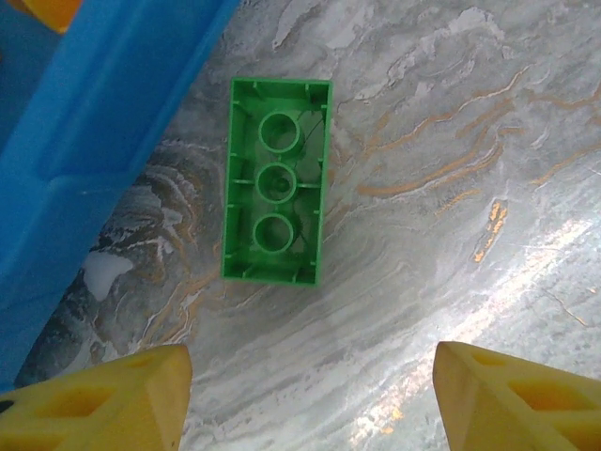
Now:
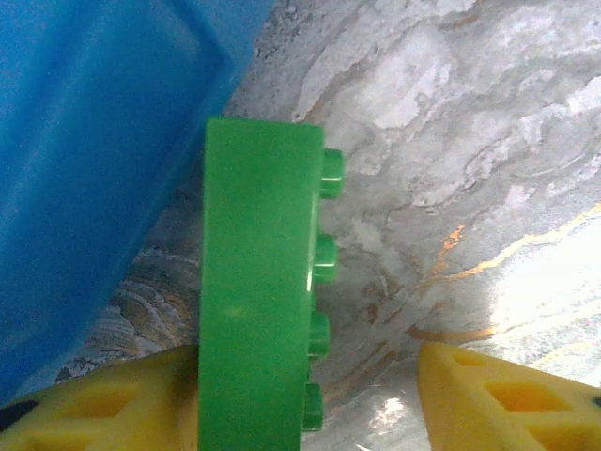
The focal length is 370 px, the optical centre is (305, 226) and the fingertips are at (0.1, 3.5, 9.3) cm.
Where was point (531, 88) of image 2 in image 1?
[425, 19]
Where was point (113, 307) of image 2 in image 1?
[145, 186]
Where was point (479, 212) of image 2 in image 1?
[399, 101]
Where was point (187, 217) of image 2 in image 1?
[200, 116]
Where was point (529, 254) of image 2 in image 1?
[434, 128]
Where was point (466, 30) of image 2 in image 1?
out of view
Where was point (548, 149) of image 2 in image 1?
[440, 58]
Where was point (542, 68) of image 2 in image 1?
[431, 6]
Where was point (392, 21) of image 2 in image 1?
out of view
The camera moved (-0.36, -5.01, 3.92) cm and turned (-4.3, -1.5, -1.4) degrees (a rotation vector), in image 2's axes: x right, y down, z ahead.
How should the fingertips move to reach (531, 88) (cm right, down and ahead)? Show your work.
In image 1: (425, 19)
Lens distortion: small
With the camera's turn undone = (425, 19) rotated by (4.3, 1.5, 1.4) degrees = (447, -18)
Disparity in y = -18 - 88 = -106 px
Pixels from centre = -18 - 226 = -244 px
Depth = (focal length * move down - pixels from centre * move ahead) / disparity = (370 * (-5.01) - (-244) * 3.92) / (-106) = (-1853.7 - (-956.48)) / (-106) = -897.22 / (-106) = 8.5 cm
Right of the camera = (x - centre x) * depth / focal length = (531 - 305) * 8.5 / 370 = 5.2 cm
Down from the camera = (y - centre y) * depth / focal length = (88 - 226) * 8.5 / 370 = -3.2 cm
Offset = (right, down, depth) - fingertips = (5.2, -3.2, 8.5) - (0.1, 3.5, 9.3) = (5.1, -6.7, -0.8) cm
Between the fingers? no
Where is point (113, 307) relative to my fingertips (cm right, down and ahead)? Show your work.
In image 1: (145, 186)
Lens distortion: small
With the camera's turn undone = (145, 186) rotated by (4.3, 1.5, 1.4) degrees = (156, 154)
Disparity in y = 154 - 307 = -153 px
Pixels from centre = 154 - 226 = -72 px
Depth = (focal length * move down - pixels from centre * move ahead) / disparity = (370 * (-5.01) - (-72) * 3.92) / (-153) = (-1853.7 - (-282.24)) / (-153) = -1571.46 / (-153) = 10.3 cm
Right of the camera = (x - centre x) * depth / focal length = (113 - 305) * 10.3 / 370 = -5.3 cm
Down from the camera = (y - centre y) * depth / focal length = (307 - 226) * 10.3 / 370 = 2.3 cm
Offset = (right, down, depth) - fingertips = (-5.3, 2.3, 10.3) - (0.1, 3.5, 9.3) = (-5.4, -1.2, 1.0) cm
Between the fingers? no
